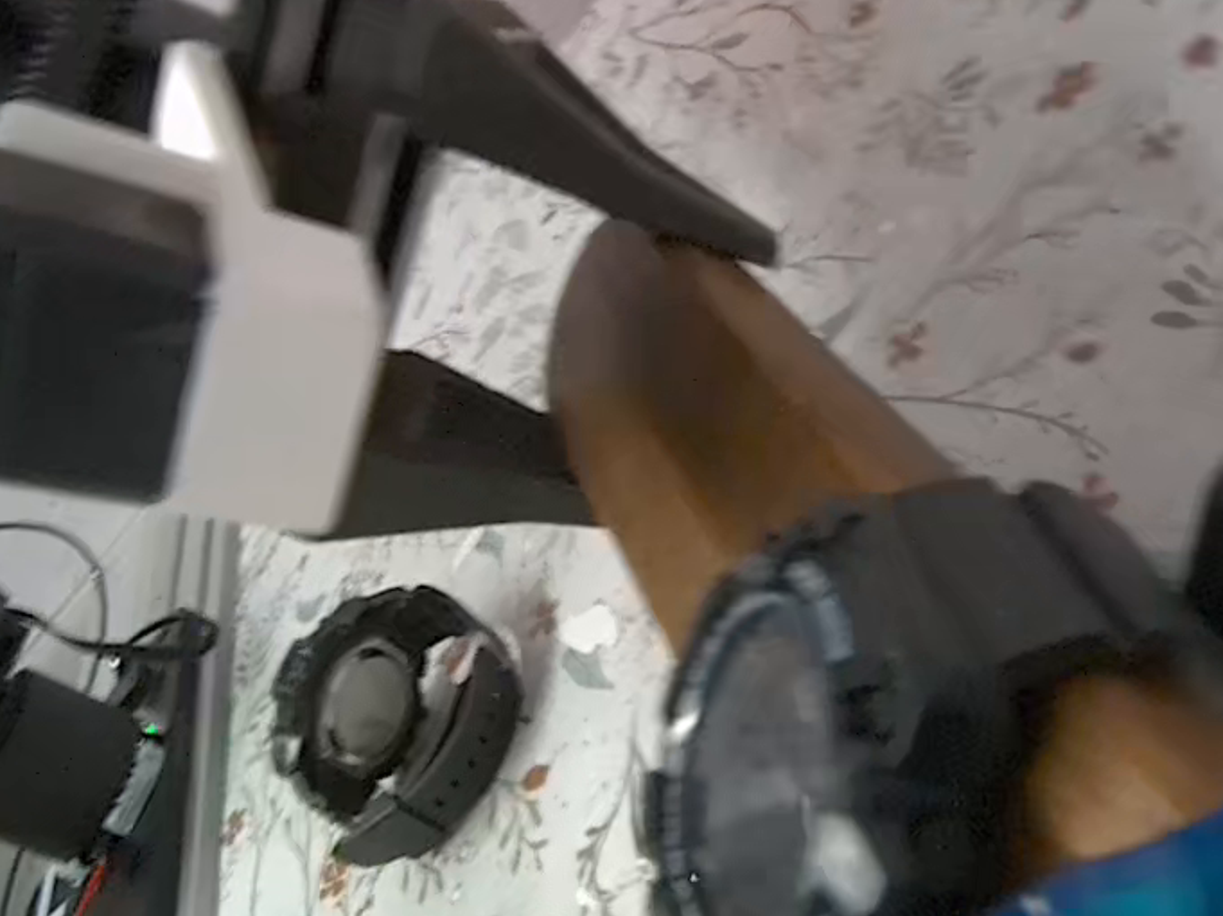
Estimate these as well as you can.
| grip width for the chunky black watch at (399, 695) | 7.1 centimetres |
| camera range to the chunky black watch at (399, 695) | 38.4 centimetres |
